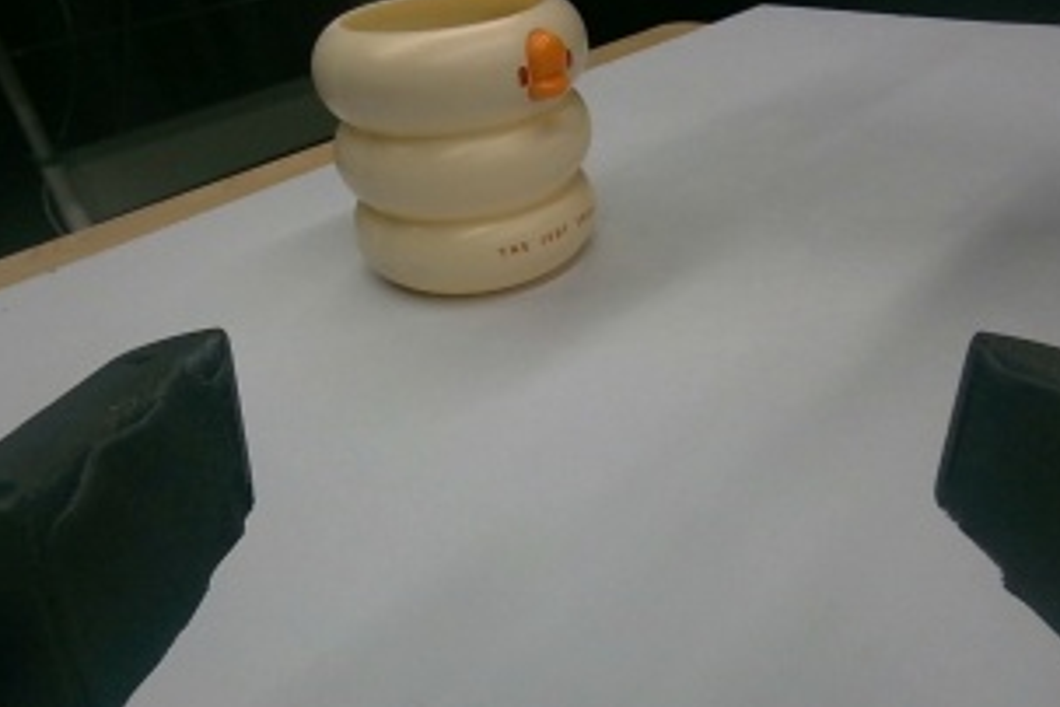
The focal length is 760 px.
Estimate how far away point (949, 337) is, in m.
0.253
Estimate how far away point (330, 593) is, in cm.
19.1
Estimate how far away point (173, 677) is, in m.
0.175
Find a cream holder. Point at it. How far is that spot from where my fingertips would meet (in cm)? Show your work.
Where the fingertips would meet: pixel (608, 438), depth ~ 11.2 cm
Cream holder: pixel (449, 64), depth ~ 24.6 cm
Ahead = object depth - fingertip depth = 24.6 - 11.2 = 13.4 cm
Right of the fingertips ~ -3.9 cm
Down from the fingertips ~ -11.4 cm
Distance = sqrt(ahead**2 + right**2 + down**2) = sqrt(13.4**2 + (-3.9)**2 + (-11.4)**2) = 18.0 cm
